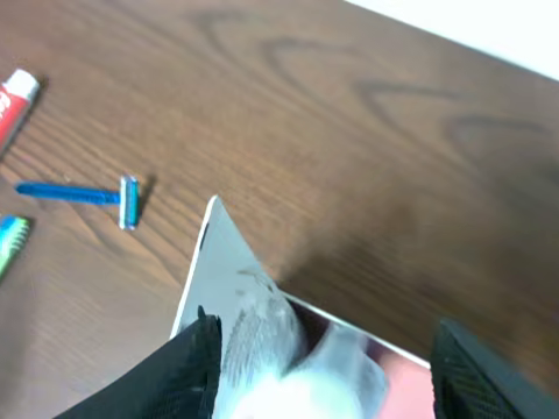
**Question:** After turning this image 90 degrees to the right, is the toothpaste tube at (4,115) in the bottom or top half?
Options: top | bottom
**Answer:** top

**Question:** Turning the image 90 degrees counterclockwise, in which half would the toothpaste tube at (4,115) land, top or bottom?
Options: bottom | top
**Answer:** bottom

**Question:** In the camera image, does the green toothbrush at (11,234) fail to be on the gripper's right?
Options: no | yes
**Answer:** yes

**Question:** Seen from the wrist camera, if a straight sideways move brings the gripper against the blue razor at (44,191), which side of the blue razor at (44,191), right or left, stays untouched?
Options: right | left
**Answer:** left

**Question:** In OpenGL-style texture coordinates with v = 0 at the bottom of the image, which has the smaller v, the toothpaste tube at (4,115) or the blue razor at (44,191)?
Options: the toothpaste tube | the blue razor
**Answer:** the blue razor

